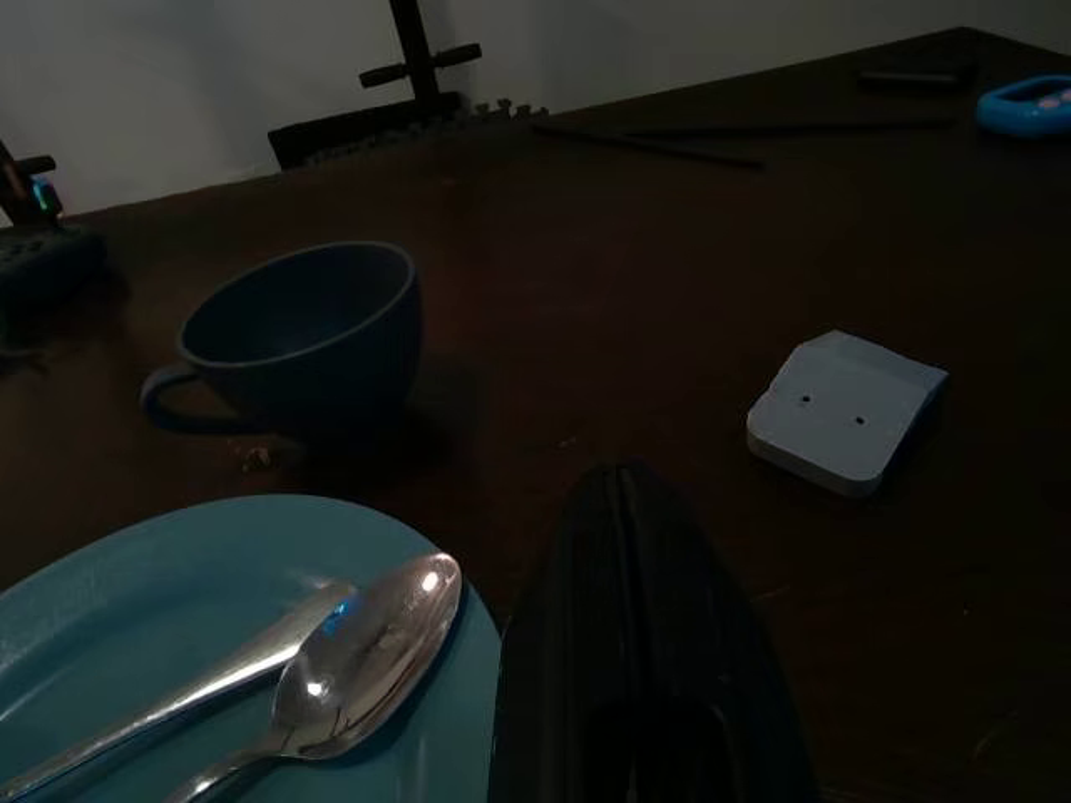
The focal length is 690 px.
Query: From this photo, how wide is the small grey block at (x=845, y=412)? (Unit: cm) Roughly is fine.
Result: 5 cm
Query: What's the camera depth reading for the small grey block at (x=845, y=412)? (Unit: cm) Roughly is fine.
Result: 23 cm
